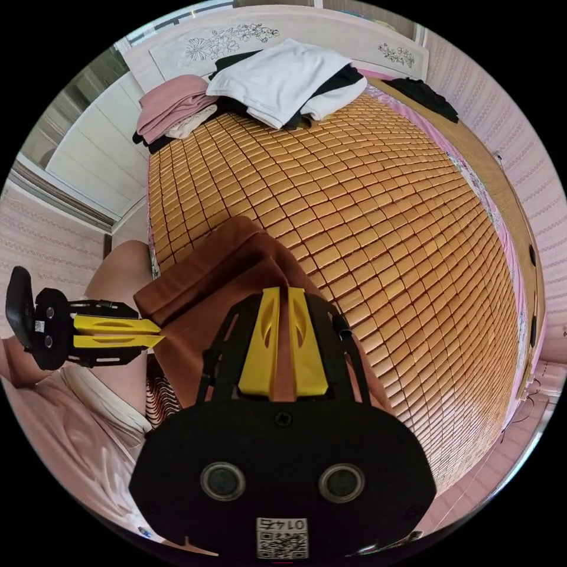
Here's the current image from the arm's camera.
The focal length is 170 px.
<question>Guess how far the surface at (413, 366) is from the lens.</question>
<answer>~22.2 centimeters</answer>
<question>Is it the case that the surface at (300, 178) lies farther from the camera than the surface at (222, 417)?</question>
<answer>Yes</answer>
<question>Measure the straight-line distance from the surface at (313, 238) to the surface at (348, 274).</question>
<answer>~7.8 centimeters</answer>
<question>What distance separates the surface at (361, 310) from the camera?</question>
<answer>~23.8 centimeters</answer>
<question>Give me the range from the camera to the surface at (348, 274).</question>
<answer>~24.5 centimeters</answer>
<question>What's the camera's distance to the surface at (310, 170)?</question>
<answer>~27.3 centimeters</answer>
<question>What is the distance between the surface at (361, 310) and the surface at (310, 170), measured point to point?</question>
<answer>~27.5 centimeters</answer>
